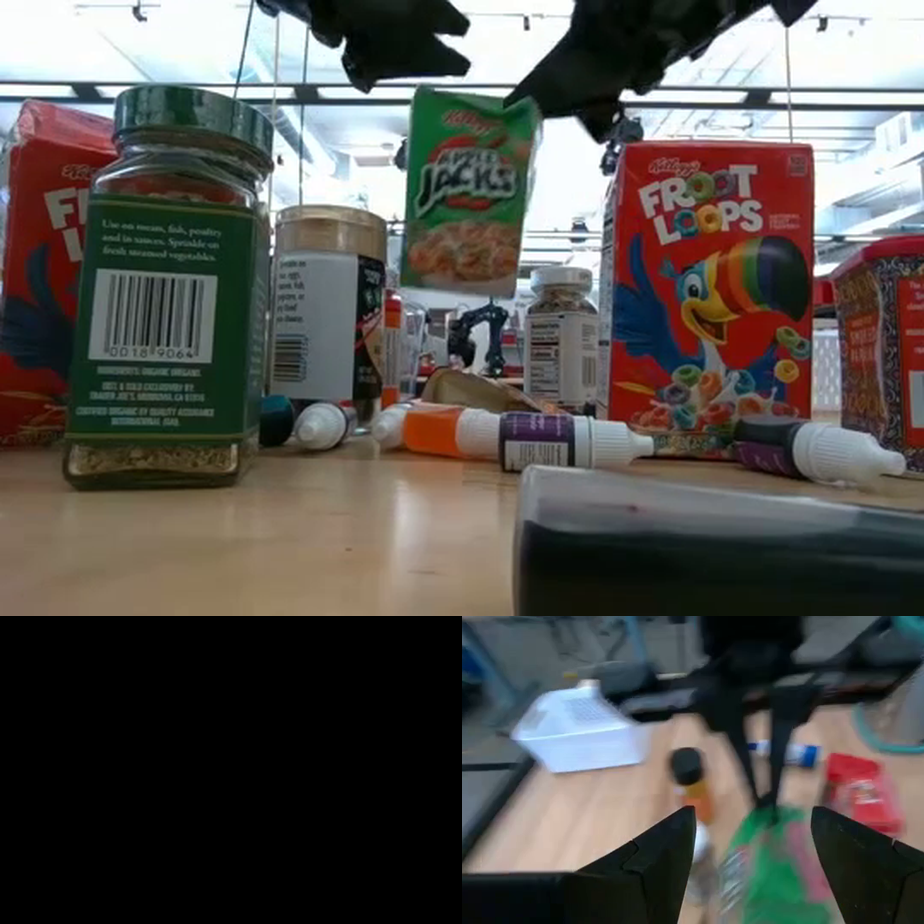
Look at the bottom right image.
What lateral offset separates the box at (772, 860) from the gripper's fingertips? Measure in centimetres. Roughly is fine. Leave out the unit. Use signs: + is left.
-1
